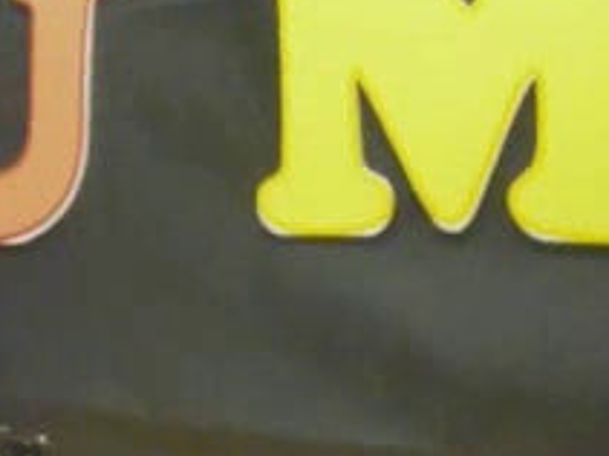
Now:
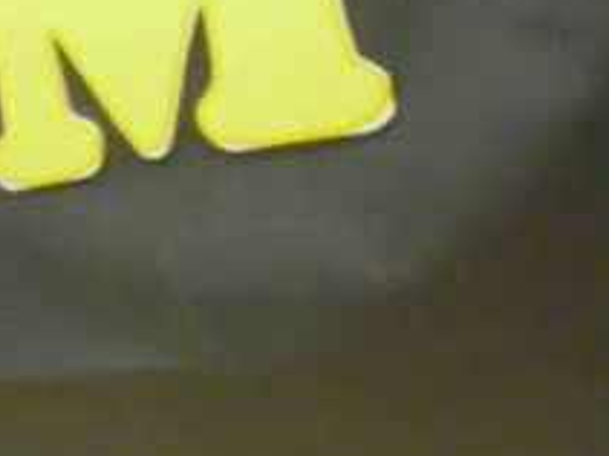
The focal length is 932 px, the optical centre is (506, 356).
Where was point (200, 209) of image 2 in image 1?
[491, 293]
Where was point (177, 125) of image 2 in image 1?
[484, 201]
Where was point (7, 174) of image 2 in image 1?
[275, 216]
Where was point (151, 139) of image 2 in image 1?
[451, 210]
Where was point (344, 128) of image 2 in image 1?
out of view
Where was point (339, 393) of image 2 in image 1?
out of view
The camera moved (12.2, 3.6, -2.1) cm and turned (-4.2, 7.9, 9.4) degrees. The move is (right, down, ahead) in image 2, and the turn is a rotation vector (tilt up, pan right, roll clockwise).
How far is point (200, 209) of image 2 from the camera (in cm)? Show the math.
Same point in image 1: (491, 293)
Lens distortion: too large to triangulate
Depth by eye ≈ 68.7 cm
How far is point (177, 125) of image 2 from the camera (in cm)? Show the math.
Same point in image 1: (484, 201)
Lens distortion: too large to triangulate
Depth by eye ≈ 66.6 cm
